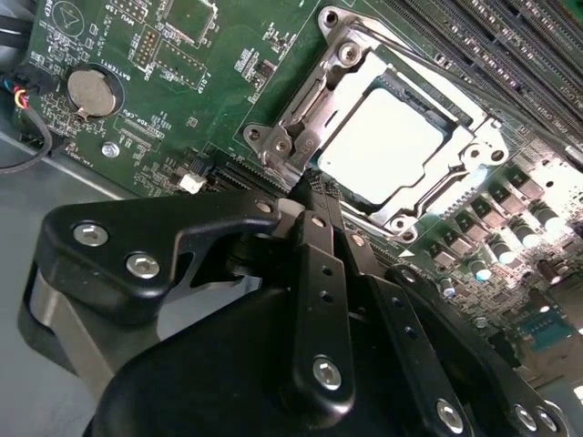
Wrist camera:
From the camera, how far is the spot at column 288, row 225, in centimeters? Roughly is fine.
Depth: 12 centimeters.

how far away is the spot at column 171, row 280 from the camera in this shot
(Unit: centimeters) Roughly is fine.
Its depth is about 7 centimeters.

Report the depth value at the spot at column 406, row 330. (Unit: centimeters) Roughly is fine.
The spot at column 406, row 330 sits about 8 centimeters away.

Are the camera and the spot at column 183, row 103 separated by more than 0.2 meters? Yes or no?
no

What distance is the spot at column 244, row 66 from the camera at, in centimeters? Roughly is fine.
Maybe 15 centimeters.

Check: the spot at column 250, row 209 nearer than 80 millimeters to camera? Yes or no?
no

